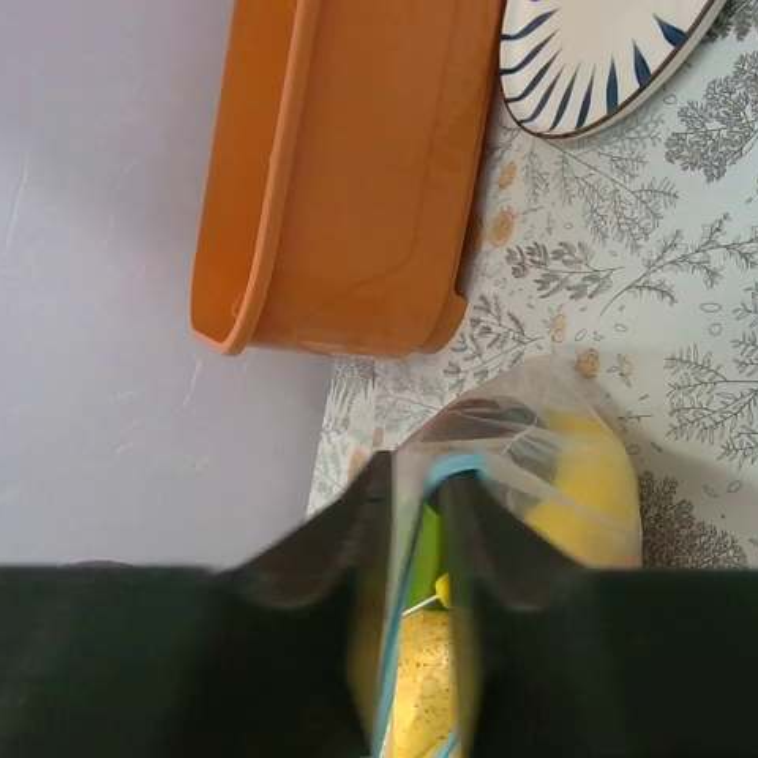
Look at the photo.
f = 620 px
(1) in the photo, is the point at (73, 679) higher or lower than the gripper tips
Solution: Lower
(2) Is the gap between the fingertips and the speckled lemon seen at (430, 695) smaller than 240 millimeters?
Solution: Yes
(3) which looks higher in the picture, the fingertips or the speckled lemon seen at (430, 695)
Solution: The fingertips
